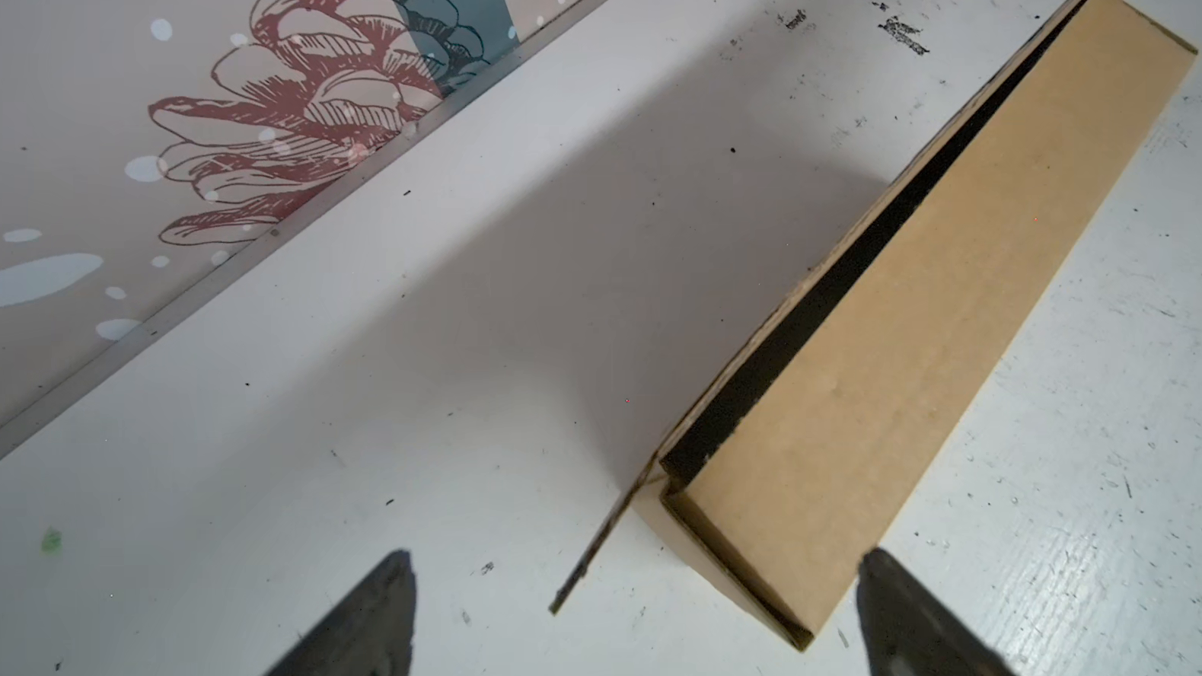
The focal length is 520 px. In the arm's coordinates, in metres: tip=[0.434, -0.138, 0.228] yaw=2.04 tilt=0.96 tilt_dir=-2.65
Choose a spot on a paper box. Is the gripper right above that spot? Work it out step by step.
Paper box: at (893, 349)
Going straight down, the gripper lands at: (643, 574)
Offset right in the image ≈ 0.082 m
Offset up in the image ≈ 0.057 m
Image right, in the arm's axes = (cos(yaw), sin(yaw)) = (cos(2.04), sin(2.04)) = (-0.452, 0.892)
Image up, in the arm's axes = (-sin(yaw), cos(yaw)) = (-0.892, -0.452)
Move = offset right * image right + offset up * image up = 0.082 * (-0.452, 0.892) + 0.057 * (-0.892, -0.452) = (-0.088, 0.047) m
New position = tip + move = (0.434, -0.138) + (-0.088, 0.047) = (0.346, -0.091) m
Length of the move = sqrt((-0.088)^2 + 0.047^2) = 0.100 m
Lined up (within 0.02 m)? 0.100 >= 0.02, so no
